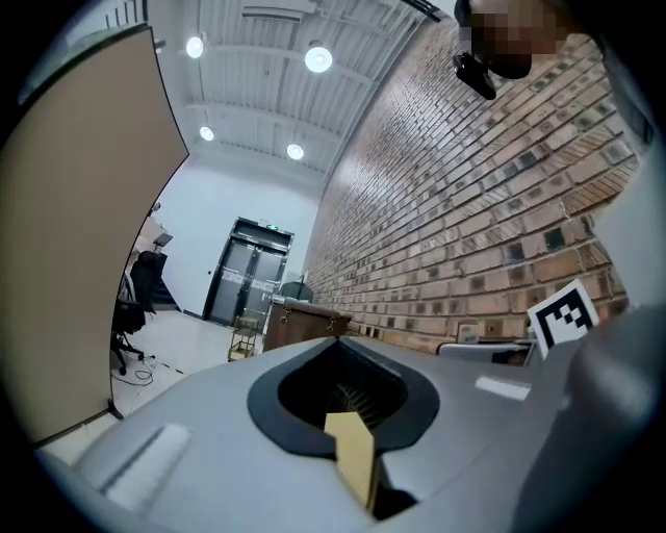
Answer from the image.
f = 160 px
Which one is deeper in the image, the point at (300, 294) or the point at (292, 245)?
point at (292, 245)
Can you tell if the point at (420, 213) is closer to the camera than the point at (381, 293)? (Y/N)
Y
Tell me how far into the scene the point at (270, 178) sits, measured from the camera. I need it in m. Just the number.
4.98
Range to the point at (264, 199)? I need it in m. Just the number.
4.78
